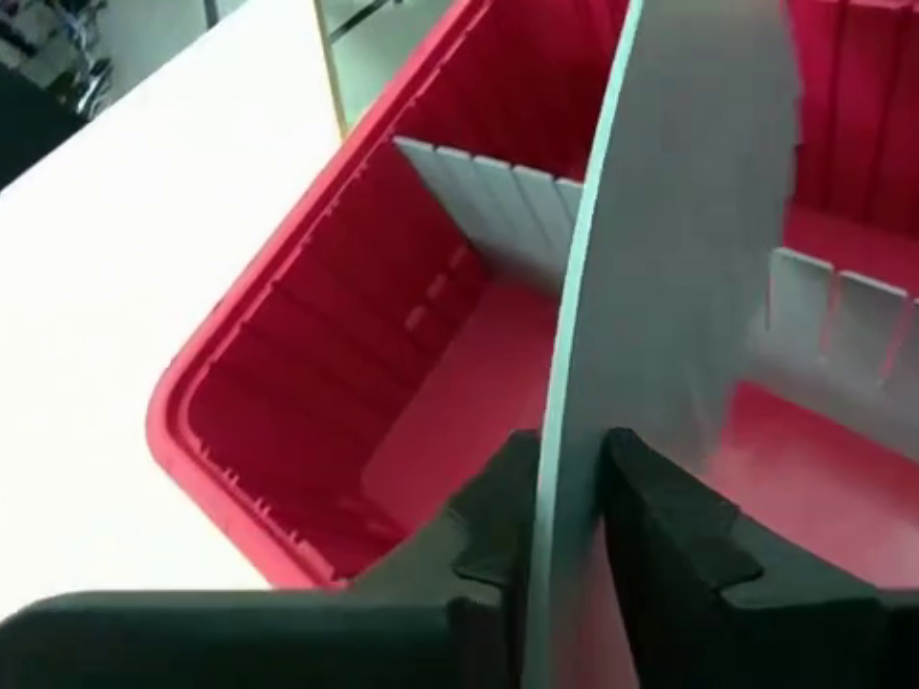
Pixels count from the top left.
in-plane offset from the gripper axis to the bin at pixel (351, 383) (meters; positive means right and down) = [-0.138, 0.135]
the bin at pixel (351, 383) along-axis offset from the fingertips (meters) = 0.352
